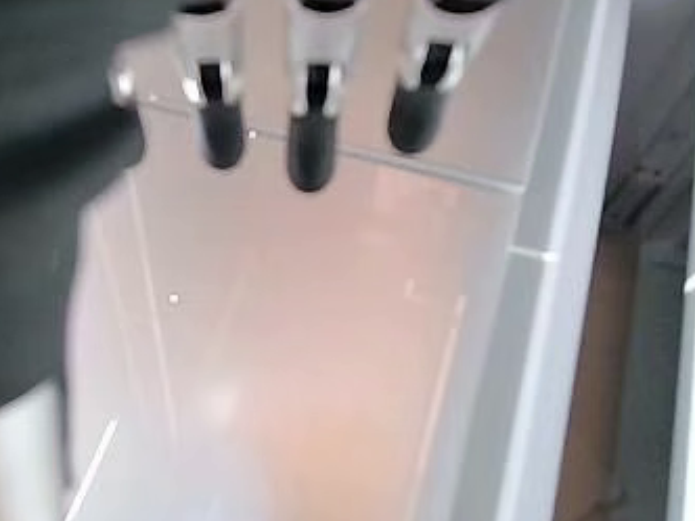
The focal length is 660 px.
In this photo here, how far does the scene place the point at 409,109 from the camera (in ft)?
0.638

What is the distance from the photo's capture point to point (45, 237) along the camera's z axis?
0.066m

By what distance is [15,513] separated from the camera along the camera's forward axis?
80mm

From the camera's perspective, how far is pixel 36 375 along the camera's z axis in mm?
75

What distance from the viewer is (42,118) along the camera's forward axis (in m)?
0.061

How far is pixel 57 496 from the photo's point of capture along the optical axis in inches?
3.45

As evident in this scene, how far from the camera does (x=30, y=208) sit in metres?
0.063

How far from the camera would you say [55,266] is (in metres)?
0.070

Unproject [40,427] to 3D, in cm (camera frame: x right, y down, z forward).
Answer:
(-3.9, 2.2, 7.9)

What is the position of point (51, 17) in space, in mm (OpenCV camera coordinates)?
(-26, -21, 56)

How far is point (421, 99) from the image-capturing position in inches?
7.45
